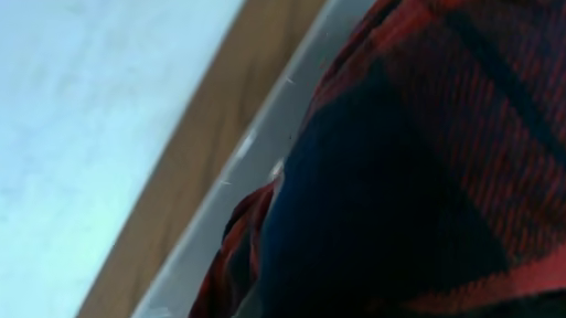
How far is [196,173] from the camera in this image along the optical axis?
44.1 centimetres

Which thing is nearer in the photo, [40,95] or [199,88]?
[40,95]

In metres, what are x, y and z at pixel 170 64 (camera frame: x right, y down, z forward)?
(-0.134, -0.113, 0.433)

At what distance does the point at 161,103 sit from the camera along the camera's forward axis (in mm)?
451

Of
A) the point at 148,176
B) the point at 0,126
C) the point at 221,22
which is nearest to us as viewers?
the point at 0,126

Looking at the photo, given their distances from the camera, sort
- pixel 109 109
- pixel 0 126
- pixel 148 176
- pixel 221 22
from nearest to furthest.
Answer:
1. pixel 0 126
2. pixel 109 109
3. pixel 221 22
4. pixel 148 176

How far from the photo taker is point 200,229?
9.59 inches

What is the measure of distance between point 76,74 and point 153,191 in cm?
17.2

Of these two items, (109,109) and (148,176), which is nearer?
(109,109)

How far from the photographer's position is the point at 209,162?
0.434 metres

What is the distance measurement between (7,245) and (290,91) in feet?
1.294

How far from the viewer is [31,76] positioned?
1.128 ft

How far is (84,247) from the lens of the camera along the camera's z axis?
48.4cm

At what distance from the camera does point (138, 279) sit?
1.512 feet

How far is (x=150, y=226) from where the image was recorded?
46.7 centimetres

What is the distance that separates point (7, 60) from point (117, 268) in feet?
0.941

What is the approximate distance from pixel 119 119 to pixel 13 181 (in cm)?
12.3

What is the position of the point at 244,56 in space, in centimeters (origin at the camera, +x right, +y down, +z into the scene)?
(-4.6, -12.3, 43.6)

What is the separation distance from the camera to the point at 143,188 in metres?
0.489

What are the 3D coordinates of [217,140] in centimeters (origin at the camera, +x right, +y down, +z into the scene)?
(-7.8, -2.2, 43.3)

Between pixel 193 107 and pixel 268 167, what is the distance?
252mm

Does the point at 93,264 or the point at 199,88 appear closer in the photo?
the point at 199,88

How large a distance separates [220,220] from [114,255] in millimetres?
322
